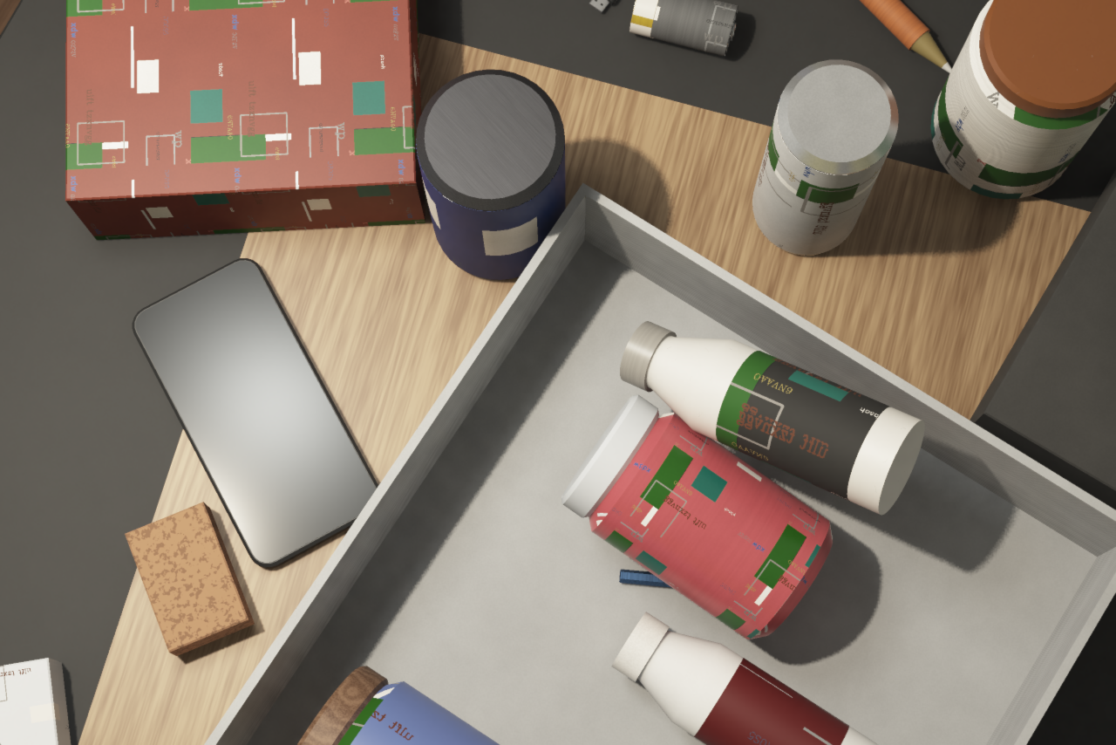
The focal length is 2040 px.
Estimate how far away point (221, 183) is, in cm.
95.4
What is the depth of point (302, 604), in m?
0.901
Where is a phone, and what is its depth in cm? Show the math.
Position in the image: (255, 412)
Edges: (187, 285), (325, 541)
Span in pixels = sqrt((325 - 187)**2 + (541 - 285)**2) = 291 px
True span ~ 14.5 cm
Distance from the camera = focal length * true span / span in pixels = 2040 * 14.5 / 291 = 101.6 cm
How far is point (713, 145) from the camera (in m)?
1.026
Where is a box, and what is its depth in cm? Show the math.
Position in the image: (189, 579)
Edges: (165, 517), (212, 640)
Span in pixels = sqrt((212 - 165)**2 + (640 - 517)**2) = 132 px
True span ~ 6.3 cm
Distance from the camera = focal length * true span / span in pixels = 2040 * 6.3 / 132 = 97.4 cm
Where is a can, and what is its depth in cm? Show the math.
Position in the image: (823, 155)
Edges: (767, 141), (878, 173)
Span in pixels = sqrt((878 - 767)**2 + (173 - 141)**2) = 116 px
True span ~ 5.1 cm
Distance from the camera = focal length * true span / span in pixels = 2040 * 5.1 / 116 = 89.7 cm
